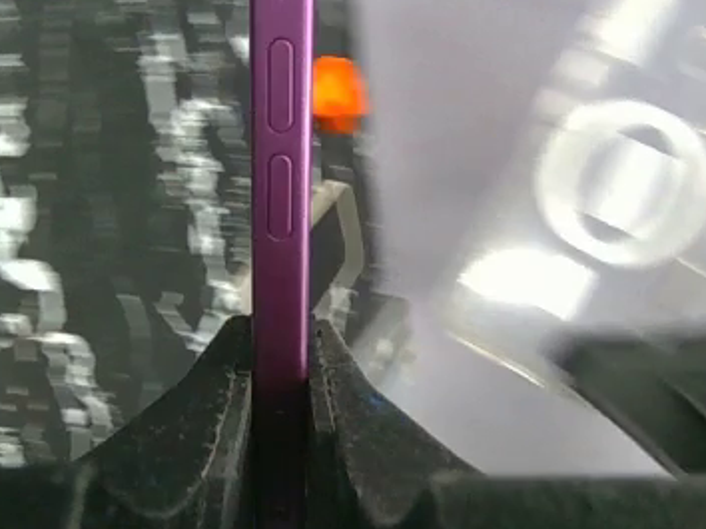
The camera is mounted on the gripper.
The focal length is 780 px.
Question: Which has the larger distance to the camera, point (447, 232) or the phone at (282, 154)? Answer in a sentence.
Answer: The more distant is point (447, 232).

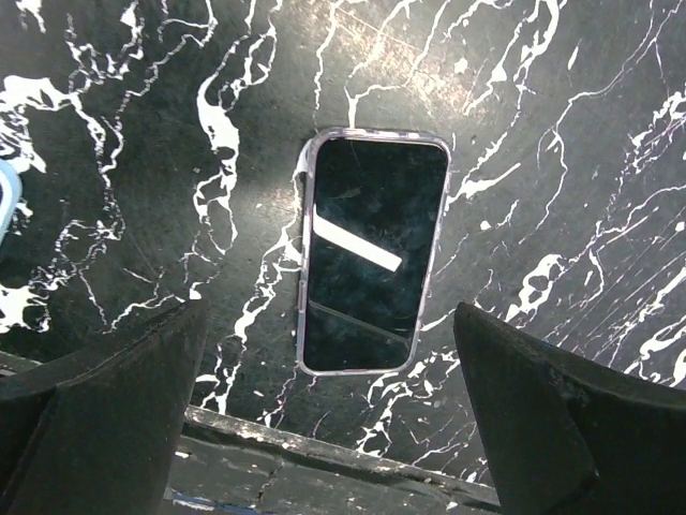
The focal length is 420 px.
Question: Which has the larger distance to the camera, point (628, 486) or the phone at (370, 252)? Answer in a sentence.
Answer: The more distant is the phone at (370, 252).

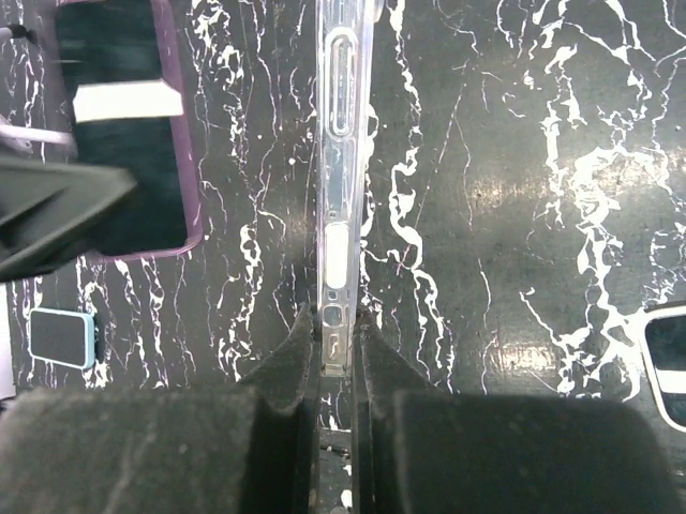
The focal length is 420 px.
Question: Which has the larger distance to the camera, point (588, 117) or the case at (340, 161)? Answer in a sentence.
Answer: The more distant is point (588, 117).

